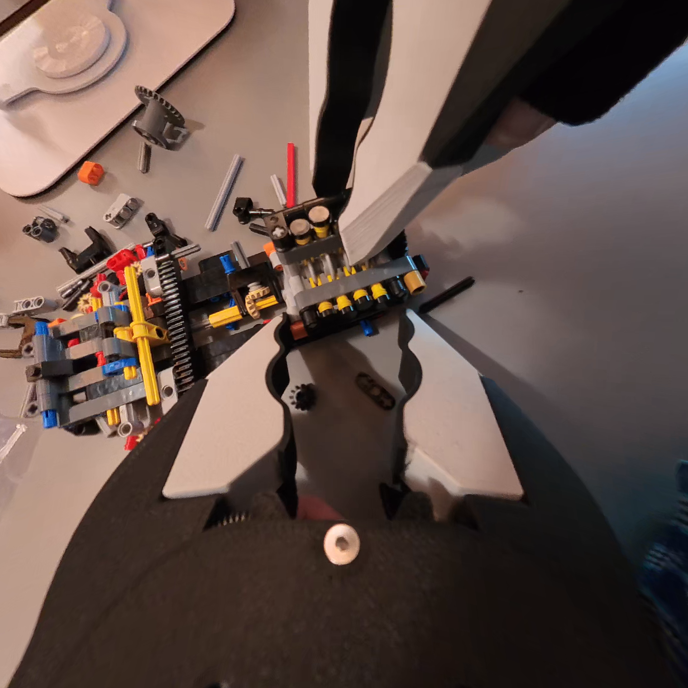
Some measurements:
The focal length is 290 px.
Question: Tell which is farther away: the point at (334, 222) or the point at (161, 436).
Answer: point at (334, 222)

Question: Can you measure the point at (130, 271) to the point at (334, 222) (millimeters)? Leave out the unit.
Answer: 113

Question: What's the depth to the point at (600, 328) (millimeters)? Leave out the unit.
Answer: 139

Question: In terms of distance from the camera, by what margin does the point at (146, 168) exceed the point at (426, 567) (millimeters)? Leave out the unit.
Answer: 152

